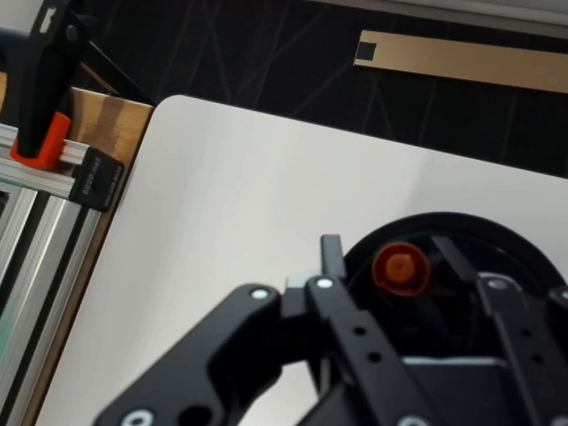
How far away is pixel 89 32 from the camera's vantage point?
0.30 meters

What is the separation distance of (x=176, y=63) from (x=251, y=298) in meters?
1.28

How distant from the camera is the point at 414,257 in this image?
15.3 cm

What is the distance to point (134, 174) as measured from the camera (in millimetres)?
322

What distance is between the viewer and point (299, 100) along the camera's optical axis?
46.14 inches

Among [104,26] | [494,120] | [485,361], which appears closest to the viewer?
[485,361]

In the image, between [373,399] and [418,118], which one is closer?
[373,399]

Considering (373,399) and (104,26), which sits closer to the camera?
(373,399)

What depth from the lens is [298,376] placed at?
270mm

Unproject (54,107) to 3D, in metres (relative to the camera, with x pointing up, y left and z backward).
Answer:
(0.067, 0.146, -0.285)

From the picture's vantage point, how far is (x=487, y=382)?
8.8 cm

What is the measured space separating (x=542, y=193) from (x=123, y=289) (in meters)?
0.28

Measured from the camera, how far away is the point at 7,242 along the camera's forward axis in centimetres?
28.6

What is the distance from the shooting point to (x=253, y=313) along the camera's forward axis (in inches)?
4.34

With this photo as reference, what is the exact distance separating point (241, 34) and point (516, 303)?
4.182 ft

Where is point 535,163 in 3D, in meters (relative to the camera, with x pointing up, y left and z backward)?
(0.119, -0.606, -1.019)

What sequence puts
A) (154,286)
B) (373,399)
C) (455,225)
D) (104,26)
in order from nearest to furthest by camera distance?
(373,399) < (455,225) < (154,286) < (104,26)

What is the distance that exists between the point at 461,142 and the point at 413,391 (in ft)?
3.59

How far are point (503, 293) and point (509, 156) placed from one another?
1.05 m

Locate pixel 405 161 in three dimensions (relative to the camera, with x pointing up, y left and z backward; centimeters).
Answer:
(3.5, -8.1, -28.6)

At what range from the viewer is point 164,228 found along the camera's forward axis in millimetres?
308

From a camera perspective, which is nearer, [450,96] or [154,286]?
[154,286]

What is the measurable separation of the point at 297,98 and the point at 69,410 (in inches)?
39.39
